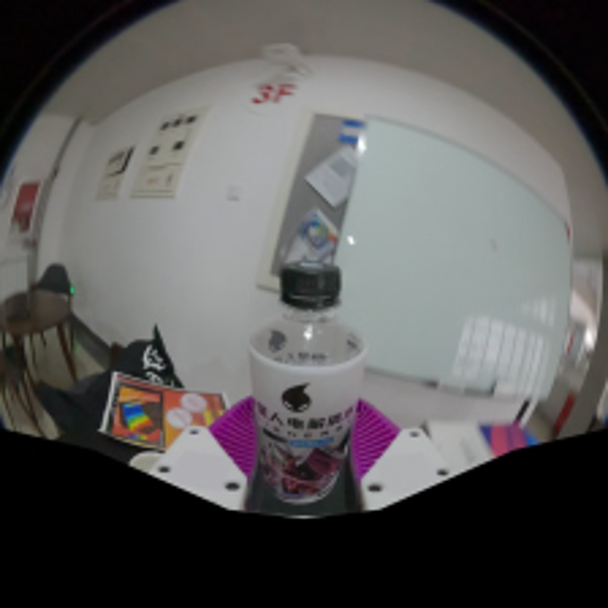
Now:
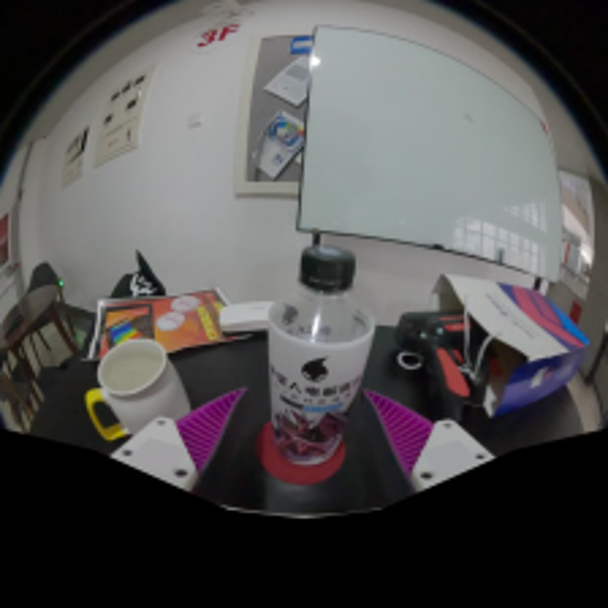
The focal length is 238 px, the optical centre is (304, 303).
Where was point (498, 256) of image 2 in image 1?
[492, 385]
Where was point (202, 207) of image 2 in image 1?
[223, 286]
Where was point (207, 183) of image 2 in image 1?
[233, 264]
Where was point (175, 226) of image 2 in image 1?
[194, 294]
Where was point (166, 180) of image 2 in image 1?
[195, 246]
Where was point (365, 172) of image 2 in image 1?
[381, 306]
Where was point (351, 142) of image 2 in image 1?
[375, 273]
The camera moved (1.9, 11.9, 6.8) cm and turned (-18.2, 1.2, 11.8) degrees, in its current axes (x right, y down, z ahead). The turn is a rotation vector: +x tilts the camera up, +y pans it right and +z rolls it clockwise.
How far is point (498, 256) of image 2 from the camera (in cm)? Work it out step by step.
Same point in image 1: (492, 385)
Lens distortion: too large to triangulate
Depth ≈ 59.8 cm
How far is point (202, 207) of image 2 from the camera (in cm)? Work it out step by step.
Same point in image 1: (223, 286)
Lens distortion: too large to triangulate
Depth ≈ 107.5 cm
